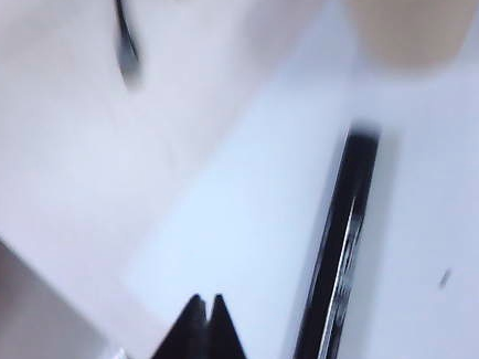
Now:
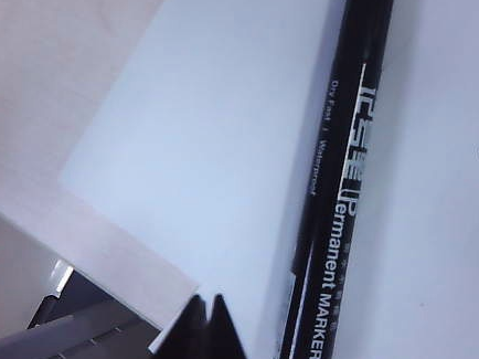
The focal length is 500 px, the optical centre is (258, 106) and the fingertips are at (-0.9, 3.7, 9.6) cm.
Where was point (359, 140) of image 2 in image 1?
[347, 263]
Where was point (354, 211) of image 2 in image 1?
[341, 322]
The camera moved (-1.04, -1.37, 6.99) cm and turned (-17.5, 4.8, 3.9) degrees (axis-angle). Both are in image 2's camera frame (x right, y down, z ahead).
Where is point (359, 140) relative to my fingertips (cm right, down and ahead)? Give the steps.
In image 1: (347, 263)
Lens distortion: small
Without the rotation = (347, 263) rotated by (17.5, -4.8, -3.9) degrees = (306, 100)
Disparity in x = 306 − 359 = -53 px
Pixels from centre = 306 − 258 = 48 px
Depth = (focal length × move right − pixels from centre × move ahead) ÷ disparity = (500 × (-1.04) − 48 × 6.99) ÷ (-53) = (-520 − 335.52) ÷ (-53) = -855.52 ÷ (-53) = 16.1 cm
Right of the camera = (x − centre x) × depth ÷ focal length = (359 − 258) × 16.1 ÷ 500 = 3.3 cm
Down from the camera = (y − centre y) × depth ÷ focal length = (140 − 106) × 16.1 ÷ 500 = 1.1 cm
From the fingertips = (right, down, depth) − fingertips = (3.3, 1.1, 16.1) − (-0.9, 3.7, 9.6) = (4.2, -2.6, 6.5) cm
Would closing now pinch that exact spot? no
